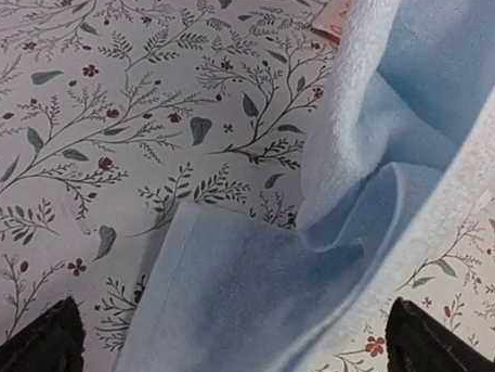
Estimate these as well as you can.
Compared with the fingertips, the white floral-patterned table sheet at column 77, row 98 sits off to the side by six inches to the left.
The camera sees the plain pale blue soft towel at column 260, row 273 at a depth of ten inches.
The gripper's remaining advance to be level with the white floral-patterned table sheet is nine inches.
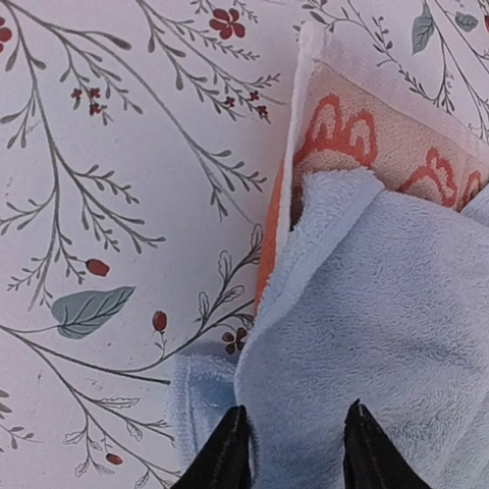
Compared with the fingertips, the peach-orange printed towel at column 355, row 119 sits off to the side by one inch to the right.
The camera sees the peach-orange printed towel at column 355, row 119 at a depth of six inches.
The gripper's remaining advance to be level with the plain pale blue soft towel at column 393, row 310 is two inches.
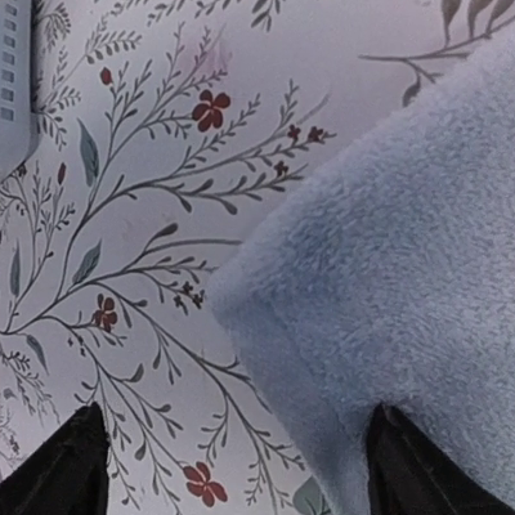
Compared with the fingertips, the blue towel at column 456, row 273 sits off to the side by two inches to the right.
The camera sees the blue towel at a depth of three inches.
